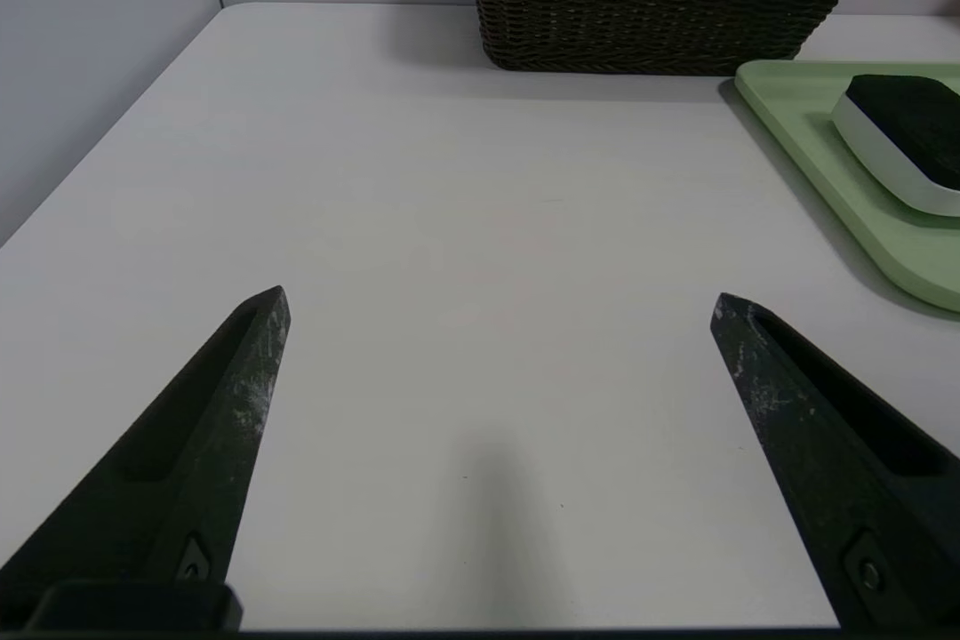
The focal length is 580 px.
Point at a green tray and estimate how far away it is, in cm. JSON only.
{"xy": [952, 259], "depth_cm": 27.6}
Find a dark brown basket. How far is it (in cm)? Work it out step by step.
Location: (588, 36)
Edges: (482, 37), (806, 37)
Size in the image = 806 - 482 = 324 px
Physical size ≈ 23.3 cm
Depth = focal length · physical size / size in the image = 580 · 23.3 / 324 = 41.7 cm
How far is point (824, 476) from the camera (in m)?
0.084
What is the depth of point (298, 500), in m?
0.186
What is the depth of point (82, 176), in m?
0.323
